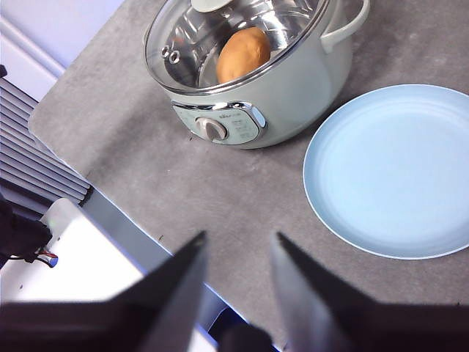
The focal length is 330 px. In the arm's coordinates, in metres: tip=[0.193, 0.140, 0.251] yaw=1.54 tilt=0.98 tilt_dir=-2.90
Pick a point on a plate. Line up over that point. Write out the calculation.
Plate: at (386, 164)
Where the gripper would land: (329, 324)
Offset right in the image ~ 0.085 m
Offset up in the image ~ 0.159 m
Image right, in the arm's axes = (cos(yaw), sin(yaw)) = (cos(1.54), sin(1.54)) = (0.031, 1.000)
Image up, in the arm's axes = (-sin(yaw), cos(yaw)) = (-1.000, 0.031)
Move = offset right * image right + offset up * image up = 0.085 * (0.031, 1.000) + 0.159 * (-1.000, 0.031) = (-0.156, 0.090) m
New position = tip + move = (0.193, 0.140) + (-0.156, 0.090) = (0.037, 0.230) m
Length of the move = sqrt((-0.156)**2 + 0.090**2) = 0.180 m
Lined up to begin with (within 0.02 m)? 0.180 >= 0.02, so no
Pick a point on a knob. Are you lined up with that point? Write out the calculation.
Knob: at (212, 130)
Where the gripper would land: (329, 324)
Offset right in the image ~ -0.094 m
Offset up in the image ~ 0.198 m
Image right, in the arm's axes = (cos(yaw), sin(yaw)) = (cos(1.54), sin(1.54)) = (0.031, 1.000)
Image up, in the arm's axes = (-sin(yaw), cos(yaw)) = (-1.000, 0.031)
Move = offset right * image right + offset up * image up = -0.094 * (0.031, 1.000) + 0.198 * (-1.000, 0.031) = (-0.201, -0.088) m
New position = tip + move = (0.193, 0.140) + (-0.201, -0.088) = (-0.008, 0.052) m
Length of the move = sqrt((-0.201)**2 + (-0.088)**2) = 0.219 m
Lined up (within 0.02 m)? 0.219 >= 0.02, so no
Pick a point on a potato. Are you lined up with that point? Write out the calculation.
Potato: at (246, 50)
Where the gripper would land: (329, 324)
Offset right in the image ~ -0.044 m
Offset up in the image ~ 0.286 m
Image right, in the arm's axes = (cos(yaw), sin(yaw)) = (cos(1.54), sin(1.54)) = (0.031, 1.000)
Image up, in the arm's axes = (-sin(yaw), cos(yaw)) = (-1.000, 0.031)
Move = offset right * image right + offset up * image up = -0.044 * (0.031, 1.000) + 0.286 * (-1.000, 0.031) = (-0.287, -0.035) m
New position = tip + move = (0.193, 0.140) + (-0.287, -0.035) = (-0.094, 0.105) m
Length of the move = sqrt((-0.287)**2 + (-0.035)**2) = 0.289 m
Lined up (within 0.02 m)? 0.289 >= 0.02, so no
